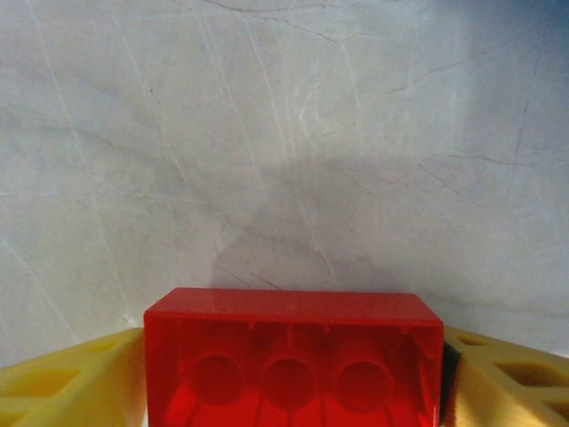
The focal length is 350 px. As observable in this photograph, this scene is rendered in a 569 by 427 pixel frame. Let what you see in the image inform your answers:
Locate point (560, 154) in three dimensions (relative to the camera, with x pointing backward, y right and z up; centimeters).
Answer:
(-8.7, 7.1, 1.5)

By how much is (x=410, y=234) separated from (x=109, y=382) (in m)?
0.078

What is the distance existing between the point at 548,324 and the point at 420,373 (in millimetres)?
45

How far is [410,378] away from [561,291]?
0.051m

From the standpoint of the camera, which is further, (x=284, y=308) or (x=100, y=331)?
(x=100, y=331)

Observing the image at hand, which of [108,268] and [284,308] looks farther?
[108,268]

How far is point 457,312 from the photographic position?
93mm

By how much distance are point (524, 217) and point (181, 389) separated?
3.69 inches

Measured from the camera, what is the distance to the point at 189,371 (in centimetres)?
7.6

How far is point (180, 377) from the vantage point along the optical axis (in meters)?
0.076

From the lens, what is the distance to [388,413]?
73 millimetres

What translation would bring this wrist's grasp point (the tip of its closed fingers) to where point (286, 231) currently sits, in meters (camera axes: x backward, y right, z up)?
(-0.002, 0.000, 0.030)

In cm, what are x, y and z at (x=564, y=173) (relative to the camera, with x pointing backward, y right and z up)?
(-8.8, 7.2, 1.0)

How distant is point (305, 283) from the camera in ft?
0.314

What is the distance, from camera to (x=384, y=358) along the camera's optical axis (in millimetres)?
73

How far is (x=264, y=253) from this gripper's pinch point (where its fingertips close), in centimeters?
2.5

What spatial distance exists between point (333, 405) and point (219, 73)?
85mm

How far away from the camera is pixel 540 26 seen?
85 mm

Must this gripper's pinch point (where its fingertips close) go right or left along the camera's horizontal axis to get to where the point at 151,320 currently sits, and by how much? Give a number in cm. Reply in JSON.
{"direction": "left", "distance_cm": 3.0}

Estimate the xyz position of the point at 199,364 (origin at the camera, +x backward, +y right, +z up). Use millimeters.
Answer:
(-76, -18, -33)

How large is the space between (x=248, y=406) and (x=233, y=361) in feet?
0.034

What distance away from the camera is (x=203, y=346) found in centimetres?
7.6

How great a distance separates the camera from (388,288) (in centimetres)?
9.4
